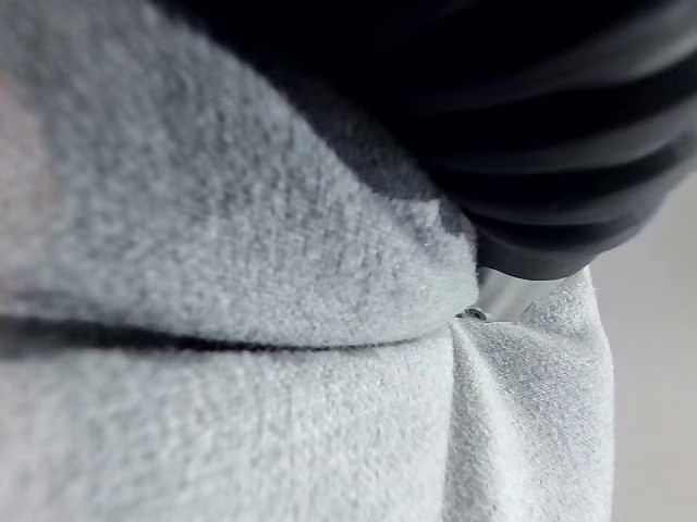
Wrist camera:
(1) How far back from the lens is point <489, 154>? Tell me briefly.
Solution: Close to 0.06 m.
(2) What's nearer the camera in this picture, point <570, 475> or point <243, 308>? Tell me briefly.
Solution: Should be point <243, 308>.
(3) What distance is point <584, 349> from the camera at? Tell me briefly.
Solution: The depth is 0.10 m.
